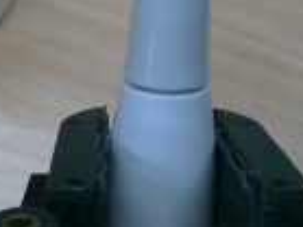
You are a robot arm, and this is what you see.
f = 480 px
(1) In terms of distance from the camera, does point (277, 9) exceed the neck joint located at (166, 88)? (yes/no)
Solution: yes
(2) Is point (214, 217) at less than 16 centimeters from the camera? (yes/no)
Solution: yes
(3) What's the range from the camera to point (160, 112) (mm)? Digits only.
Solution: 85
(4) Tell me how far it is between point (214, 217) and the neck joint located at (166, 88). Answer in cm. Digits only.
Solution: 2.8
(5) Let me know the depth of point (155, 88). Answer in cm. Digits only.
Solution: 8.6
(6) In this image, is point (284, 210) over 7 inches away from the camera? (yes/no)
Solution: no
